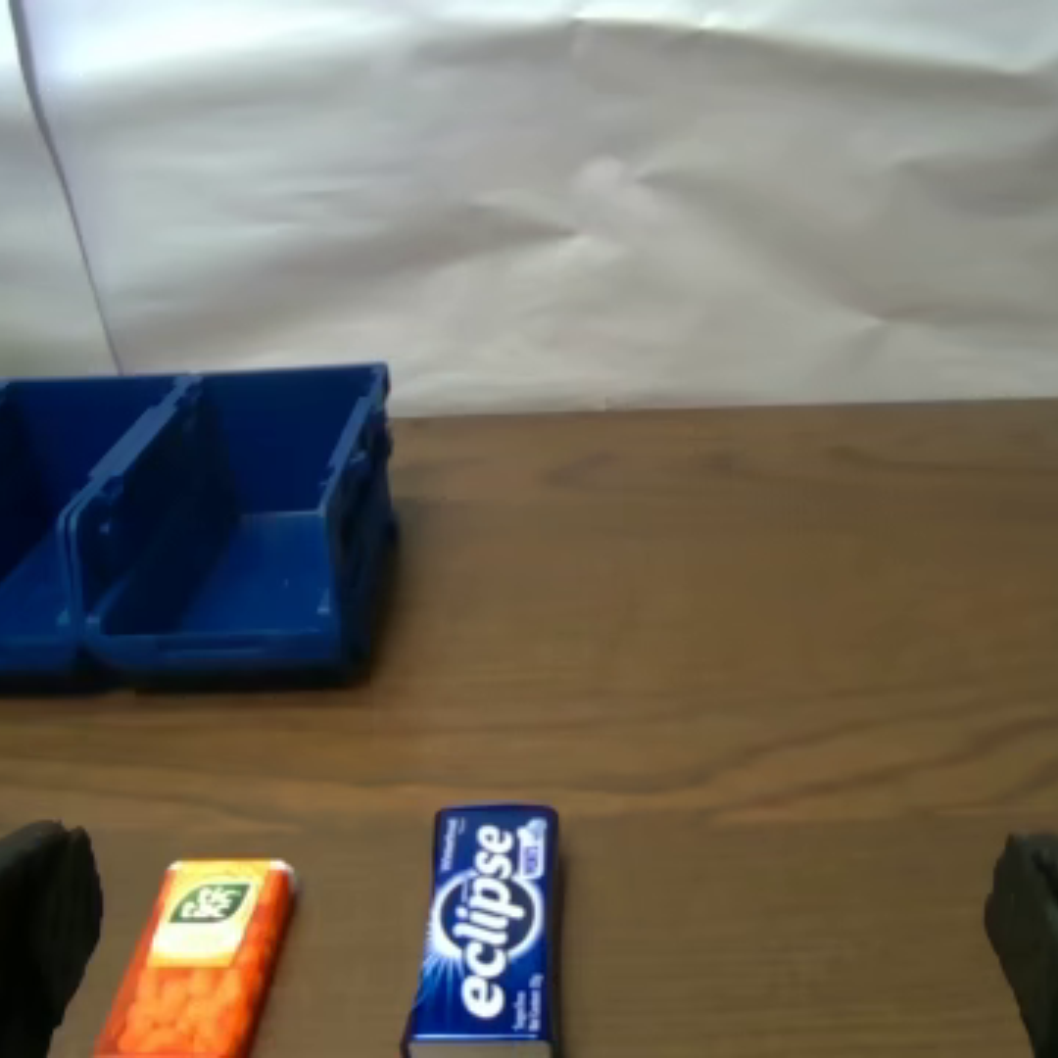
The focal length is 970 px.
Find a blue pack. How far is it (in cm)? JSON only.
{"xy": [492, 927], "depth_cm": 24.4}
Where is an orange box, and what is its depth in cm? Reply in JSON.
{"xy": [213, 947], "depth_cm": 25.3}
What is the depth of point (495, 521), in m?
0.49
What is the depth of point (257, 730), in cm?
36.7
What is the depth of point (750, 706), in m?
0.36
